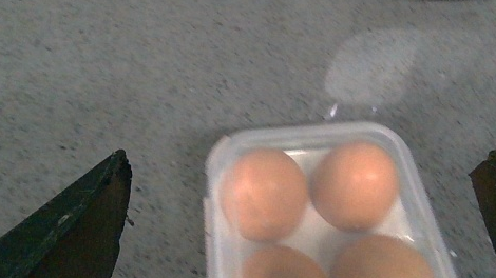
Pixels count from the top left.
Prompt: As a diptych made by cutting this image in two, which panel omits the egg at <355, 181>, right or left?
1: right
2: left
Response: 2: left

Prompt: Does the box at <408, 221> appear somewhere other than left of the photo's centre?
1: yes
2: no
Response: 1: yes

